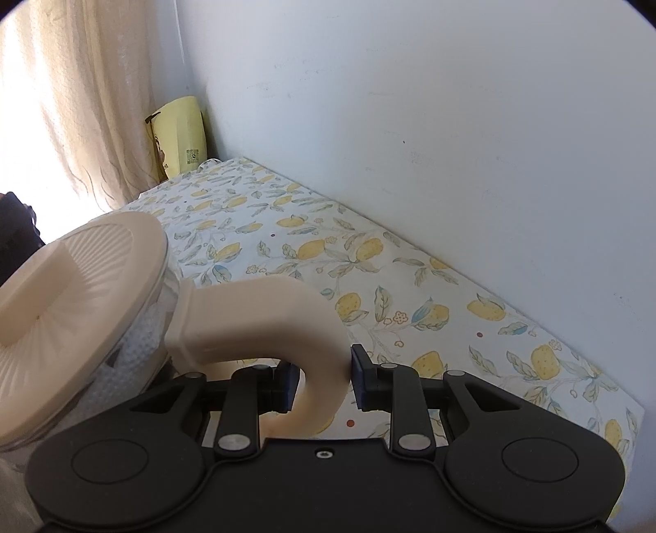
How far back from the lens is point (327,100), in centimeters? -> 39.0
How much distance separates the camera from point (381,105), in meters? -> 0.318
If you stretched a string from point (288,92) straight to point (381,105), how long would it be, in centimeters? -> 23.4
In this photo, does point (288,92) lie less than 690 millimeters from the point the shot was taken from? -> Yes
